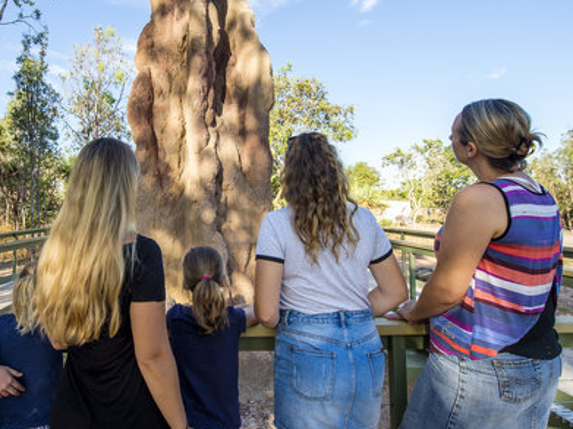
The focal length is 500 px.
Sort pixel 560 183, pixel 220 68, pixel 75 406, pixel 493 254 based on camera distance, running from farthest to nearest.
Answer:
pixel 560 183
pixel 220 68
pixel 493 254
pixel 75 406

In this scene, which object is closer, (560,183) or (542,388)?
(542,388)

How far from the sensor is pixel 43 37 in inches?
680

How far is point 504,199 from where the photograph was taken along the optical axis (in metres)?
1.50

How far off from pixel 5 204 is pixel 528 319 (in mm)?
29507

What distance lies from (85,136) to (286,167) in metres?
22.0

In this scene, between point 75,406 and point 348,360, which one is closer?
point 75,406

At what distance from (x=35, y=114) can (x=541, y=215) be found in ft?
68.0

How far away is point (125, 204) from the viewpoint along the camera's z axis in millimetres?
1298

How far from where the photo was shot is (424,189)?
1795 inches

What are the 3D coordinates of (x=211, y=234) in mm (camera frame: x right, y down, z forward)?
(-870, 229, 5652)

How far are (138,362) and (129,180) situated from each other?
0.48m

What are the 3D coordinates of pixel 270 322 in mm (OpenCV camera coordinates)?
(-62, 349, 1661)

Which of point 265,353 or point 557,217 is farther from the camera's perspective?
point 265,353

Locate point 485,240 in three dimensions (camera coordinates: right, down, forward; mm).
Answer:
(534, 68, 1499)

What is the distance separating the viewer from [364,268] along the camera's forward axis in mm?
1811

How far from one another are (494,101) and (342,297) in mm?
772

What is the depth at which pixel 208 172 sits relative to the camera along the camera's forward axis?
589 centimetres

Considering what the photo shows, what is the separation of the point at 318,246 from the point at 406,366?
18.2 inches

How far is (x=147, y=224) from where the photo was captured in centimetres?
606

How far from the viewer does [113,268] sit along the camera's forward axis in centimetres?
123

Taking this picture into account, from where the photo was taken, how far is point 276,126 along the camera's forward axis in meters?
24.0

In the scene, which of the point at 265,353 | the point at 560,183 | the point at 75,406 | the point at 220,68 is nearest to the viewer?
the point at 75,406
